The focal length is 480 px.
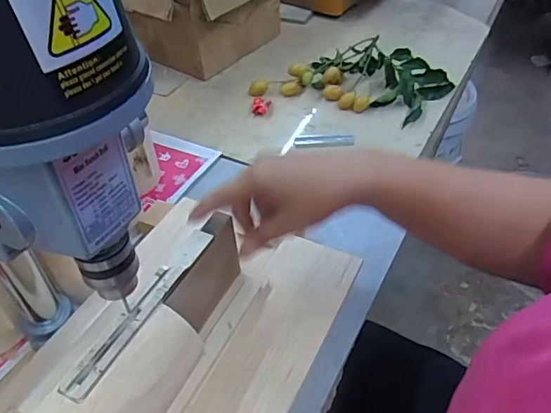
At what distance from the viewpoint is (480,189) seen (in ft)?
1.17

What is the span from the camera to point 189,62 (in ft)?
2.52

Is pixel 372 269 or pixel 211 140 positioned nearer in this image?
pixel 372 269

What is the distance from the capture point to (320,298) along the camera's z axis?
446 millimetres

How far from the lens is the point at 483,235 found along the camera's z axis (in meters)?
0.35

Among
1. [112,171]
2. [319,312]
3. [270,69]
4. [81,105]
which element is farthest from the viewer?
[270,69]

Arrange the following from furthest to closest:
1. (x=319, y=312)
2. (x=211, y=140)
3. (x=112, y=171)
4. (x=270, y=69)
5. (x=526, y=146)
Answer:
(x=526, y=146) > (x=270, y=69) > (x=211, y=140) > (x=319, y=312) > (x=112, y=171)

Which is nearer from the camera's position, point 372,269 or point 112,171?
point 112,171

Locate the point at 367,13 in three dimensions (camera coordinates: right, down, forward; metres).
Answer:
(0.172, -0.359, 0.899)

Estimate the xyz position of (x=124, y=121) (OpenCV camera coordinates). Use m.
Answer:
(-0.060, -0.034, 0.191)

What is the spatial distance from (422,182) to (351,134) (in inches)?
12.49

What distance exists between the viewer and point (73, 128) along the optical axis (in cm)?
17.6

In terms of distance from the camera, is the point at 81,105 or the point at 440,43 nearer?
the point at 81,105

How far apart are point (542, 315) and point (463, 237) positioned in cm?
11.6

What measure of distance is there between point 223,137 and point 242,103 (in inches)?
3.52

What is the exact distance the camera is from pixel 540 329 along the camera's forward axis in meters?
0.23

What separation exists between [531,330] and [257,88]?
1.886 feet

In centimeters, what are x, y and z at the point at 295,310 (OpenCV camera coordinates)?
(1.8, 9.3, 43.2)

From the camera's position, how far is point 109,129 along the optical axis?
18.7cm

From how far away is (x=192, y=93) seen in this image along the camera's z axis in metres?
0.76

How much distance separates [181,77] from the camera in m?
0.80

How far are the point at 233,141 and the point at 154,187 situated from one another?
0.13 metres

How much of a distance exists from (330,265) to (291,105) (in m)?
0.33
